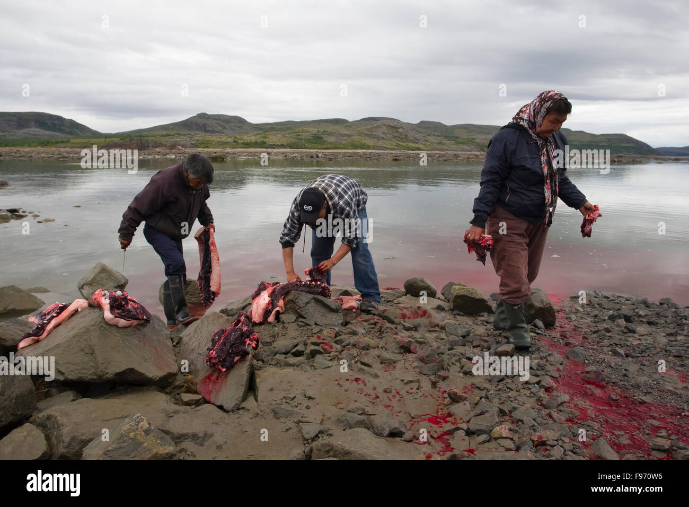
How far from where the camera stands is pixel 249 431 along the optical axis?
11.4 feet

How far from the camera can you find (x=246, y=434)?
345 cm

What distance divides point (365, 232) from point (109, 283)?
3494mm

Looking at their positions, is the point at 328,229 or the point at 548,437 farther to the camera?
the point at 328,229

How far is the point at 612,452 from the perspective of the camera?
3.12m

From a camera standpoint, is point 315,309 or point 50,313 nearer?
point 50,313

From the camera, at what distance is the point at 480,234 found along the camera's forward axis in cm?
455

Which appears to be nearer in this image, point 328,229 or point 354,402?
point 354,402

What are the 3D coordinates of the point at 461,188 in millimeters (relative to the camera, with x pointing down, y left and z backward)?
(-3266, -5831, -23828)

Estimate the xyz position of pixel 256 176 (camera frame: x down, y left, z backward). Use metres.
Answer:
(-4.50, 5.12, -27.89)

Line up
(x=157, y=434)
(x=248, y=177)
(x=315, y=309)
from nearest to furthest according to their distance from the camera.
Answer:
(x=157, y=434) < (x=315, y=309) < (x=248, y=177)

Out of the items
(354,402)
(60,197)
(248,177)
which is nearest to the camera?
(354,402)

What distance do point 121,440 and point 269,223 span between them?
33.3 ft

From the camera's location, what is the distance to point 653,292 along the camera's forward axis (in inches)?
301

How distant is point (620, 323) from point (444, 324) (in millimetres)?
2191

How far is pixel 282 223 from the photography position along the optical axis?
12922mm

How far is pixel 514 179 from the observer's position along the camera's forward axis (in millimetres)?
4566

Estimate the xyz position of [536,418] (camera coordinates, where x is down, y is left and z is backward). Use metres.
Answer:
(1.23, -1.44, -3.57)

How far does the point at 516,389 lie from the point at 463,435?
0.90 meters

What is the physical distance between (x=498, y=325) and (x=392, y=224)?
8.17 metres

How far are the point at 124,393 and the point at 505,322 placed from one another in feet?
12.5

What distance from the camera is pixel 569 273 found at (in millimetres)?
8602

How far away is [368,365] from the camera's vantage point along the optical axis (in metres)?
4.45
